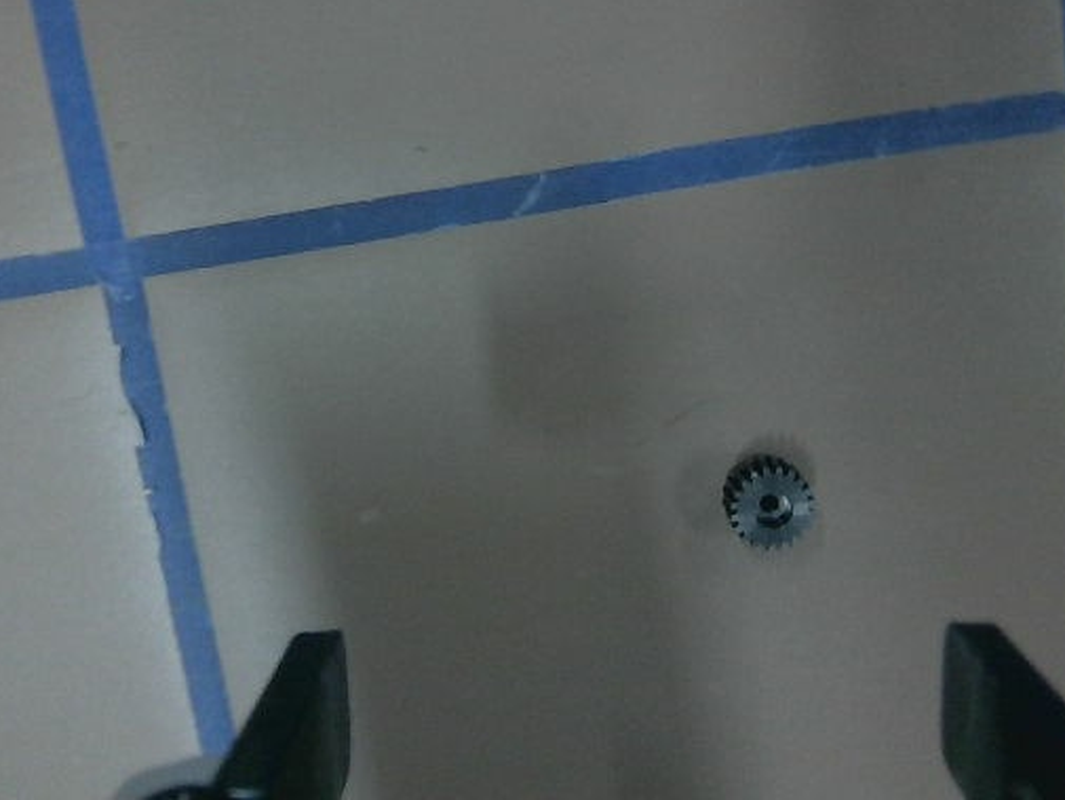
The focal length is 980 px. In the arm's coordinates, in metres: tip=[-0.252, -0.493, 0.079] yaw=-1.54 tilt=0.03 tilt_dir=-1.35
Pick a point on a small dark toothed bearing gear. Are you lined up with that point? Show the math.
Small dark toothed bearing gear: at (770, 499)
Where the gripper would land: (601, 483)
Offset right in the picture ≈ 0.043 m
Offset up in the picture ≈ -0.004 m
Picture right, in the arm's axes = (cos(yaw), sin(yaw)) = (cos(-1.54), sin(-1.54)) = (0.031, -1.000)
Picture up, in the arm's axes = (-sin(yaw), cos(yaw)) = (1.000, 0.031)
Move = offset right × picture right + offset up × picture up = 0.043 × (0.031, -1.000) + (-0.004) × (1.000, 0.031) = (-0.003, -0.043) m
Goal = tip + move = (-0.252, -0.493) + (-0.003, -0.043) = (-0.255, -0.536) m
Distance to move = √((-0.003)² + (-0.043)²) = 0.043 m
Lined up (within 0.02 m)? 0.043 ≥ 0.02, so no
